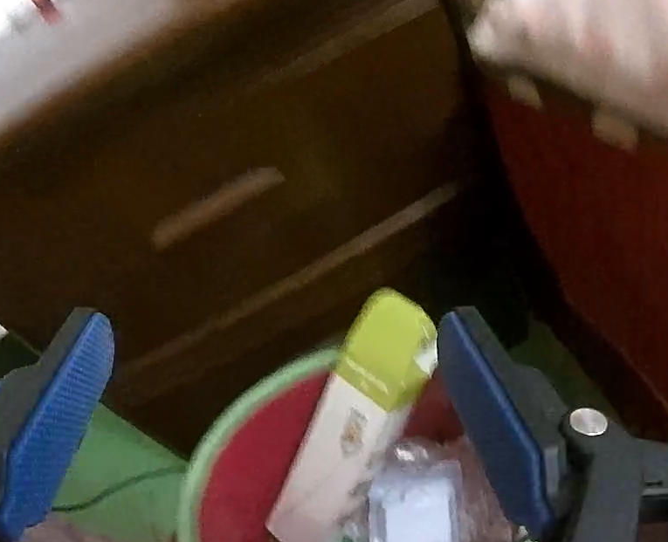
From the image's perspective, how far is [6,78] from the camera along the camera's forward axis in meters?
0.30

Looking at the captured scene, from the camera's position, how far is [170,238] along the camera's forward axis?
0.34 meters

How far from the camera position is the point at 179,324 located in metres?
0.40

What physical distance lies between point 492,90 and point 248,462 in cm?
33.4

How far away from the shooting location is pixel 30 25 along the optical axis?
426 mm

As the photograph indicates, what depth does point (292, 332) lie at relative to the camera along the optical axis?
1.458 ft

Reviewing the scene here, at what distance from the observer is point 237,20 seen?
0.764 feet

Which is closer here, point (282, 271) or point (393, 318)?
point (393, 318)

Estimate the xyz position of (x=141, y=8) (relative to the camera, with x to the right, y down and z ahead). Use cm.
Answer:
(-10.9, -14.7, 26.3)

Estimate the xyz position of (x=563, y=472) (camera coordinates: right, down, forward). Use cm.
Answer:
(3.5, 3.2, 7.2)

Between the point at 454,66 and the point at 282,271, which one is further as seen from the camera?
the point at 282,271

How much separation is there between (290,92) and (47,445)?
26.2 cm

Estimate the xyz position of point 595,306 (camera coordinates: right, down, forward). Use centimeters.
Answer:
(19.5, 3.4, 36.9)

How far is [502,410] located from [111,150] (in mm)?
266

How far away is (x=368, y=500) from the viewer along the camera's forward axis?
40.7 centimetres

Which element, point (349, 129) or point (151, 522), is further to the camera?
point (151, 522)

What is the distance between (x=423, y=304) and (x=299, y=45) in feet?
0.90

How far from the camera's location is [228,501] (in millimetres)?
392

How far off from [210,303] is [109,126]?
0.542 feet

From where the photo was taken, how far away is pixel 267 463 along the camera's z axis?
1.408 feet

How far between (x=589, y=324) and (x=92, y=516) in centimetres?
68.8

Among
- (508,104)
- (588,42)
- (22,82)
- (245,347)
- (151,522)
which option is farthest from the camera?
(151,522)

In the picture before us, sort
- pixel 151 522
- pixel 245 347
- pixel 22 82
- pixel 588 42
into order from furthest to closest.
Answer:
1. pixel 151 522
2. pixel 245 347
3. pixel 22 82
4. pixel 588 42
